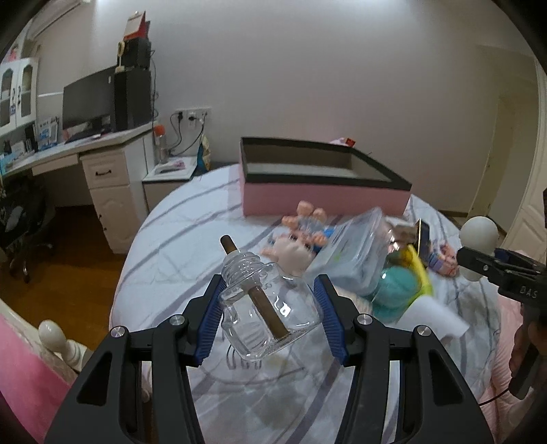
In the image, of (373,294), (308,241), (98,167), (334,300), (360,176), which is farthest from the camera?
(98,167)

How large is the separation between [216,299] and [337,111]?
5.121 ft

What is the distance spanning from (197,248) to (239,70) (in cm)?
133.6

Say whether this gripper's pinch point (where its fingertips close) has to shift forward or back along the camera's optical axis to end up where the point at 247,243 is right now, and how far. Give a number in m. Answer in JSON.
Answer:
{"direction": "forward", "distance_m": 0.093}

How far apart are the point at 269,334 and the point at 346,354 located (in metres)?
0.039

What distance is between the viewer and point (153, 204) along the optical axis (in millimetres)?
1114

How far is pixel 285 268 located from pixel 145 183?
1.137m

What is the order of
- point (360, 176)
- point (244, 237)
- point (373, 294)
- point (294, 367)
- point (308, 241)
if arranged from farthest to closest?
1. point (360, 176)
2. point (244, 237)
3. point (308, 241)
4. point (373, 294)
5. point (294, 367)

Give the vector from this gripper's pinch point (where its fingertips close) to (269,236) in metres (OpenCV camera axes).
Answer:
(0.002, -0.022, 0.104)

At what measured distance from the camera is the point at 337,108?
1.287 meters

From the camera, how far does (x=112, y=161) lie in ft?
2.576

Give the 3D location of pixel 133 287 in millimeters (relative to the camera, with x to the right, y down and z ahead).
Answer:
(-121, 57, 155)

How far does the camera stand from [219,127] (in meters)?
1.277

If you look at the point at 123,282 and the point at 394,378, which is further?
the point at 123,282

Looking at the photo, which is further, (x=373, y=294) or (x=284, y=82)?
(x=284, y=82)

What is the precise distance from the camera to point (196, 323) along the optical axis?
2.94 inches

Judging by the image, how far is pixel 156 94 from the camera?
1.062m

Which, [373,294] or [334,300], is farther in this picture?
[373,294]

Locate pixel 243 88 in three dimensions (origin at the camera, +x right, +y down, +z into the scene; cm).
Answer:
(-16.0, -88.0, 114.8)

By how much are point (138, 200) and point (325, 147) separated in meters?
1.004

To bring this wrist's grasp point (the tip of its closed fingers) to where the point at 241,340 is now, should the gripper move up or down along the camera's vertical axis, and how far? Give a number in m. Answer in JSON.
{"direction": "down", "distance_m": 0.021}

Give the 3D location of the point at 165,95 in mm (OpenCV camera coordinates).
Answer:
(-682, -860, 1081)

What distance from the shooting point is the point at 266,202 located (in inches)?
10.56

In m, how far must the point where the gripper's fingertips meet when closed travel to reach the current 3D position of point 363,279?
0.076

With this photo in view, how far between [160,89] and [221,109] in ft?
1.497

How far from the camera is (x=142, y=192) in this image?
103.0 centimetres

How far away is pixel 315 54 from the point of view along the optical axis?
3.442 ft
